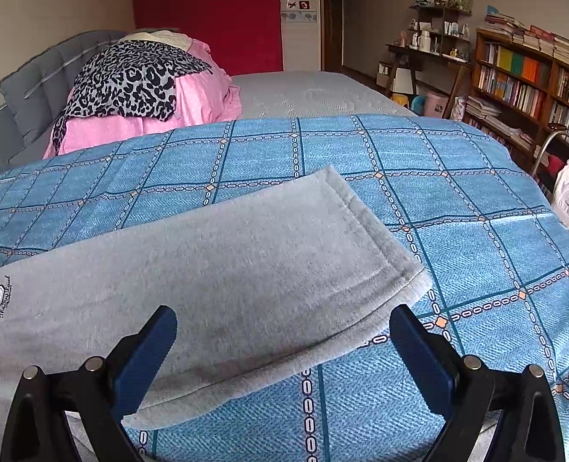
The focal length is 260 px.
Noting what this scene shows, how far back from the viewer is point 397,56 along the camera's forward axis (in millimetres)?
2479

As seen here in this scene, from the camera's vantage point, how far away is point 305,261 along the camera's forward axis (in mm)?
269

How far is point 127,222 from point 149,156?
0.578 feet

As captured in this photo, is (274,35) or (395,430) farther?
(274,35)

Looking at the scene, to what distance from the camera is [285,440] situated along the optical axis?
143 mm

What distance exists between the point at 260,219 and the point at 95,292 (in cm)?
21.9

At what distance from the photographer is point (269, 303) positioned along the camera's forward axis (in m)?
0.231

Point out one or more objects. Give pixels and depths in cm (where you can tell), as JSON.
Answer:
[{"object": "leopard-print cloth", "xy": [135, 79], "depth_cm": 70.4}, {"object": "pants", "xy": [207, 271], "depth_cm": 26.2}, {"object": "grey headboard", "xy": [28, 79]}, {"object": "pink blanket", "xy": [199, 100], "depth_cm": 82.8}]

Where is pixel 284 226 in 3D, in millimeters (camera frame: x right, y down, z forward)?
(-1, -6, 310)

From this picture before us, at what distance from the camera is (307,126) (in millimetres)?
484

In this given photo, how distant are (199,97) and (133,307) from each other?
2.762 feet

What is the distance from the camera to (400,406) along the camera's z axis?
15.3 cm

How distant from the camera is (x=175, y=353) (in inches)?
7.60

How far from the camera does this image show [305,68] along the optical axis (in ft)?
10.233

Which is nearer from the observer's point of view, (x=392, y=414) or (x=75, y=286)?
(x=392, y=414)

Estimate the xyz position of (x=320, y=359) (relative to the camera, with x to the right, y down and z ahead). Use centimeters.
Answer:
(2.9, 10.3, 19.1)

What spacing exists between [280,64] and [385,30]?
1.712 metres

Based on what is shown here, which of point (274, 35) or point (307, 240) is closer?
point (307, 240)
